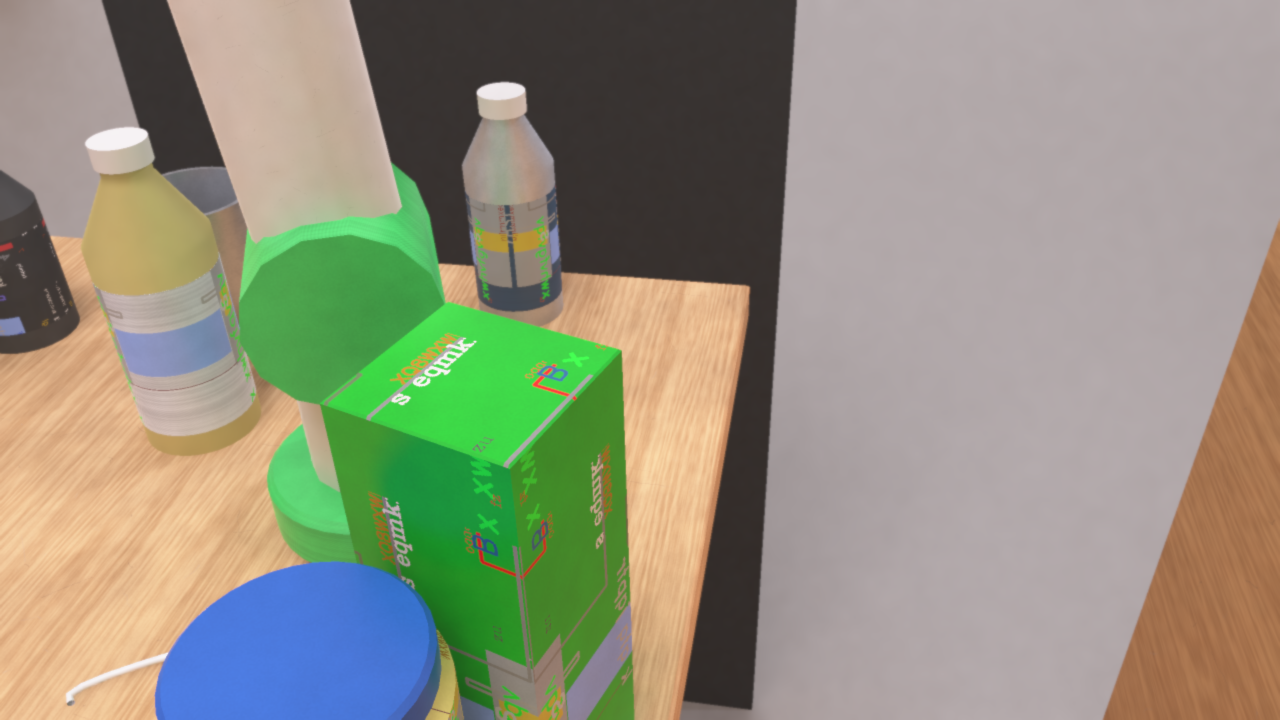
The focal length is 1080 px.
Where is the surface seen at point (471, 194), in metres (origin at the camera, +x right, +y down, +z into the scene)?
(-0.108, -0.106, 0.693)

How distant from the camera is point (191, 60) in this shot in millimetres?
431

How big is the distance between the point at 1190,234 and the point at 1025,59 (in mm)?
1289

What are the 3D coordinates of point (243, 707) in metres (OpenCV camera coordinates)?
(-0.110, 0.097, 0.299)

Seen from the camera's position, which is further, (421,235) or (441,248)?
(441,248)

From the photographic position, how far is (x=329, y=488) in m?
0.55

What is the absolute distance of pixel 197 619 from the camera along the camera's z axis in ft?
1.07

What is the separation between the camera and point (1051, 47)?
381.8 centimetres

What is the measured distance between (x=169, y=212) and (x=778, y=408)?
64.21 inches

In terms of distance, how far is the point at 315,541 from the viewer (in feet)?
1.77

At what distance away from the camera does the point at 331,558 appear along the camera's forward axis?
54.3cm

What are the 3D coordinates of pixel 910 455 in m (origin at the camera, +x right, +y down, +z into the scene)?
(0.498, 0.176, 1.980)

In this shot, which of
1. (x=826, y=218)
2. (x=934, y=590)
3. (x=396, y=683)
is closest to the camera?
(x=396, y=683)

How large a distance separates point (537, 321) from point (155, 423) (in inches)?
9.77

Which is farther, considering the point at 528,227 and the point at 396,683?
the point at 528,227

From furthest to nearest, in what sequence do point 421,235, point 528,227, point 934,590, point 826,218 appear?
point 826,218, point 934,590, point 528,227, point 421,235

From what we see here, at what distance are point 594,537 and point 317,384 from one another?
0.18 metres

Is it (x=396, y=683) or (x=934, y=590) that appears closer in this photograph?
(x=396, y=683)

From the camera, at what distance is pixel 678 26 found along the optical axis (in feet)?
3.26

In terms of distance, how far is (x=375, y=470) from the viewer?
334 millimetres

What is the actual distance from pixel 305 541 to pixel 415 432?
0.26 m

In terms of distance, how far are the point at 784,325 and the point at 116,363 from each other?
1.77 metres

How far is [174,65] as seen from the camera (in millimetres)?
1107
